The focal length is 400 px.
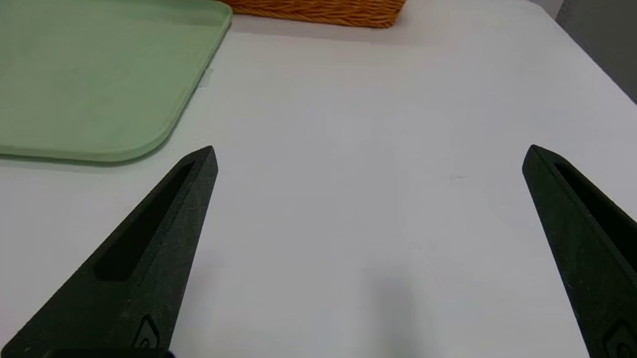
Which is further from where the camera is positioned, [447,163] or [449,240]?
[447,163]

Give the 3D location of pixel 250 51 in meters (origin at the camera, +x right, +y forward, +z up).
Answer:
(-0.064, 0.382, 0.121)

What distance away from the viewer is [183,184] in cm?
10.0

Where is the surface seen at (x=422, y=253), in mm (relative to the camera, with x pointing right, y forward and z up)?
(58, 223, -42)

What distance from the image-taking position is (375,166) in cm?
27.3

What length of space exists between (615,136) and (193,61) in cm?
36.1

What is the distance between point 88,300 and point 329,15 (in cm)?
42.3

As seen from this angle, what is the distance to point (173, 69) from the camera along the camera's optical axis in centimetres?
34.4

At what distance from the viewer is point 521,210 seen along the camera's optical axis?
0.251 metres

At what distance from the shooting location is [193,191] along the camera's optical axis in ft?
0.330

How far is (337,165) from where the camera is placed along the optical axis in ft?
0.893

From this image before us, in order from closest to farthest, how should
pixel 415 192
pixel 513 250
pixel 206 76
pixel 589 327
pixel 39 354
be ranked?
pixel 39 354 → pixel 589 327 → pixel 513 250 → pixel 415 192 → pixel 206 76

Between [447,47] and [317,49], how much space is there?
0.459 feet

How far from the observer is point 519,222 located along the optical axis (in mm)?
243

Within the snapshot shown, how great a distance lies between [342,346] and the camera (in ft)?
0.603

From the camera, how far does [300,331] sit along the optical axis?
0.616 feet

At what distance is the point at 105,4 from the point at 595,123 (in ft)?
1.609

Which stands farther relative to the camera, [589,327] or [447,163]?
[447,163]

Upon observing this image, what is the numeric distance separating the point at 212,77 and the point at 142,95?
0.059 meters

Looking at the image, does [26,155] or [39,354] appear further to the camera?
[26,155]

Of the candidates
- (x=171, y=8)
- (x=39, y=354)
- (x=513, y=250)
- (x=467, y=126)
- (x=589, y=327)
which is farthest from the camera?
(x=171, y=8)

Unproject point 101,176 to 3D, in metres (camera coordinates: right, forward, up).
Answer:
(-0.133, 0.252, 0.002)

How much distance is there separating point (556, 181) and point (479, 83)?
298mm
